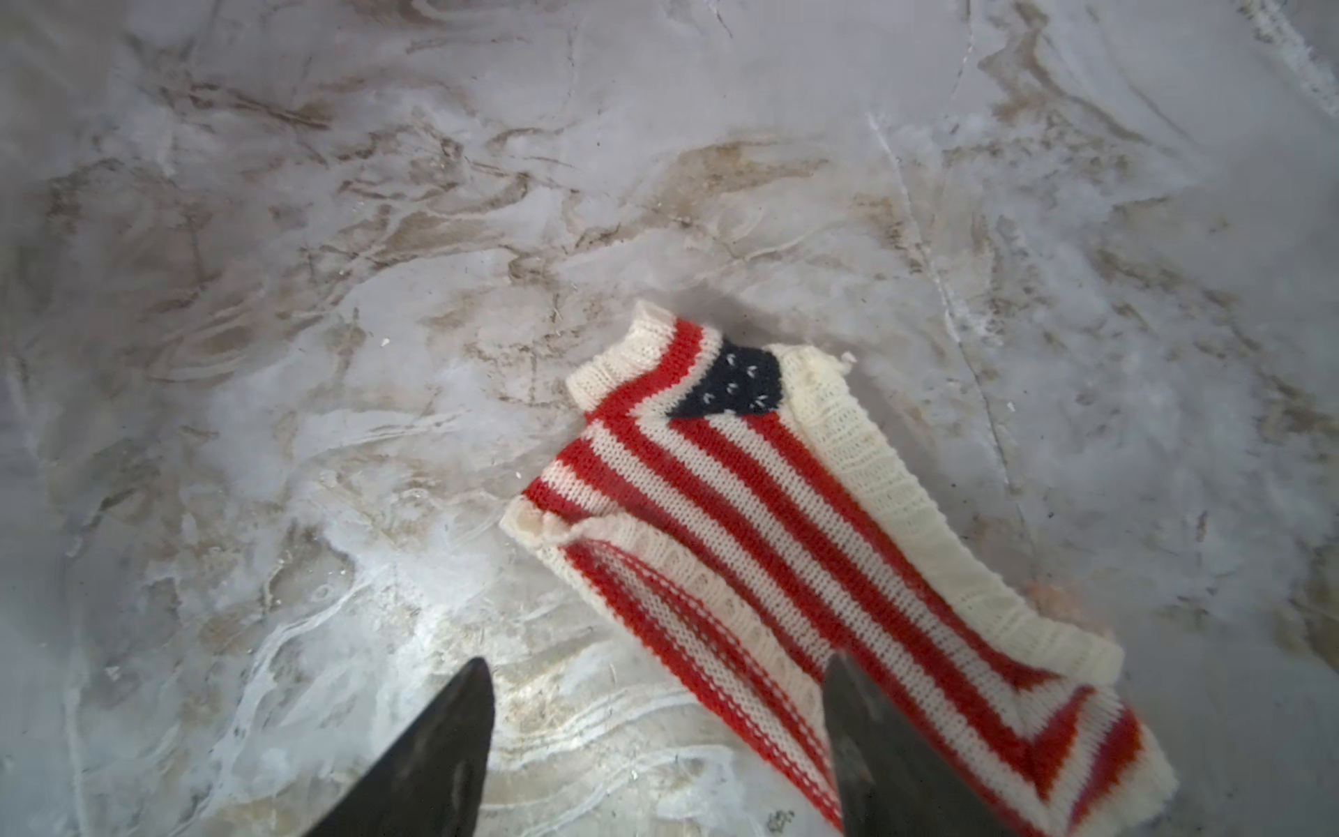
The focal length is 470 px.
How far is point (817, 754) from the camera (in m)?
0.136
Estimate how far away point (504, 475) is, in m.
0.174
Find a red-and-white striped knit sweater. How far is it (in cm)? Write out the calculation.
Location: (797, 522)
Opposite edges: (738, 734), (939, 512)
Span in the image = sqrt((939 - 738)^2 + (734 - 512)^2) = 299 px
Actual span: about 8.9 cm
Depth = focal length * actual span / span in the image = 470 * 8.9 / 299 = 14.0 cm
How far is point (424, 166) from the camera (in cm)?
19.7
